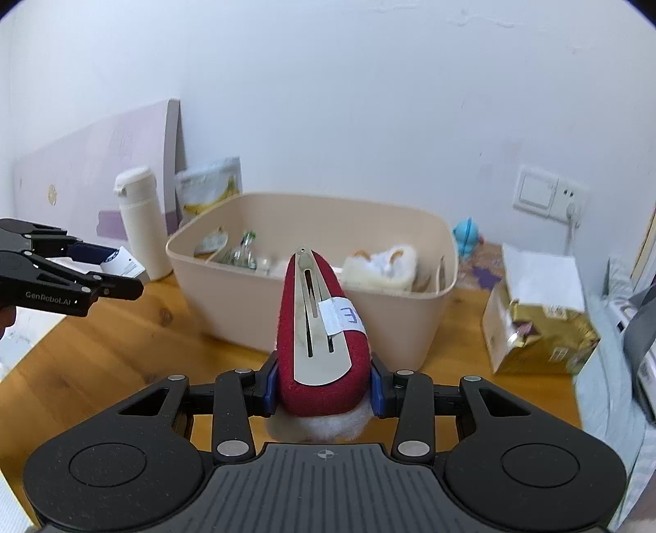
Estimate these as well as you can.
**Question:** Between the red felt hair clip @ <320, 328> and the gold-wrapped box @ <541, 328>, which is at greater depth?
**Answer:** The gold-wrapped box.

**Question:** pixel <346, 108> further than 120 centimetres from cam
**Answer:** No.

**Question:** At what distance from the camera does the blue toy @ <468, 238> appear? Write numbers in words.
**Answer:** Forty-nine centimetres.

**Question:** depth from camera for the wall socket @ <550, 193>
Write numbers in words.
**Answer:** Forty-seven centimetres.

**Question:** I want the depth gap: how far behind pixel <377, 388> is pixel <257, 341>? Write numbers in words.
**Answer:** Twenty-one centimetres.

